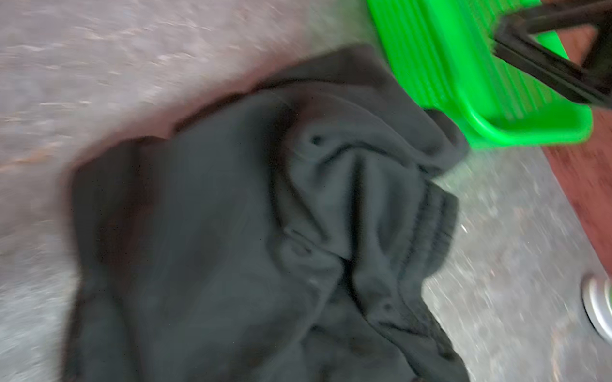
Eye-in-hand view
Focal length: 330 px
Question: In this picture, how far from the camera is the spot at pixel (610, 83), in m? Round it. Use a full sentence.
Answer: The distance from the camera to the spot at pixel (610, 83) is 0.22 meters.

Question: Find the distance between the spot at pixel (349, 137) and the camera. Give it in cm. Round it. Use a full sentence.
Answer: The distance between the lens and the spot at pixel (349, 137) is 25 centimeters.

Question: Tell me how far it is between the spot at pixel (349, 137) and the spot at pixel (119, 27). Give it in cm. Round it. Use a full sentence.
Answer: distance from the spot at pixel (349, 137) to the spot at pixel (119, 27) is roughly 27 centimeters

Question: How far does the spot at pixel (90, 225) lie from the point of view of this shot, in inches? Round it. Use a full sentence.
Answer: From where the picture was taken, the spot at pixel (90, 225) is about 9 inches away.

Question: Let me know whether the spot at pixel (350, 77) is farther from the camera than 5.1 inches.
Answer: Yes

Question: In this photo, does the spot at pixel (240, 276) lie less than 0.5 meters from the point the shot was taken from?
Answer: Yes

